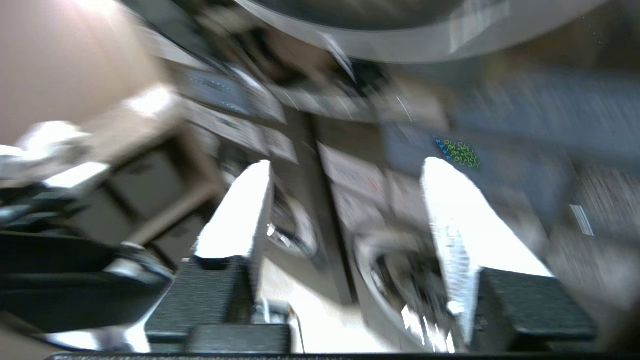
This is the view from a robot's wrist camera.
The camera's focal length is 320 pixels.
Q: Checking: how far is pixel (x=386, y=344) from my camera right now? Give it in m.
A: About 1.232 m
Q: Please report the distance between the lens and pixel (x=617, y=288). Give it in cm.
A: About 47.5 cm
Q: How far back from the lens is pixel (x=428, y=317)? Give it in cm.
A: About 92.7 cm
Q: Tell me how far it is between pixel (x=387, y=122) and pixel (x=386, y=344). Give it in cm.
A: About 99.5 cm
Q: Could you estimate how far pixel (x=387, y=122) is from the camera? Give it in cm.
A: About 57.0 cm
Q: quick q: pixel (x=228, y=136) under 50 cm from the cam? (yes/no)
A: No
